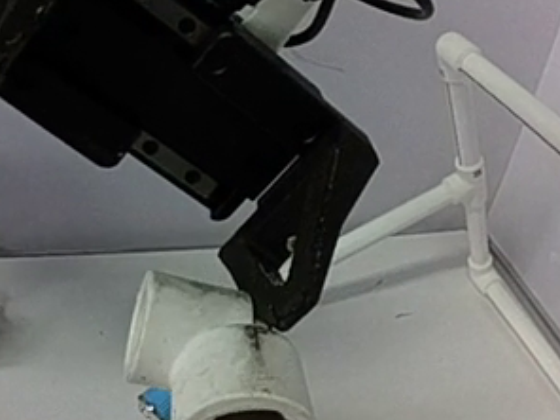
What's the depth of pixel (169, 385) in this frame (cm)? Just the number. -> 18.0
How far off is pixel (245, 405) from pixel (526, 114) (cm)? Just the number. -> 44.6
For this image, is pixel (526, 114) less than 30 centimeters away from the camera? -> no
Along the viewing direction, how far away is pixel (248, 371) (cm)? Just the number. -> 16.3
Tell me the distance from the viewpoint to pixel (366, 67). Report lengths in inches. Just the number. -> 30.9
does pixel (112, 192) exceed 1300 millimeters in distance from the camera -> no
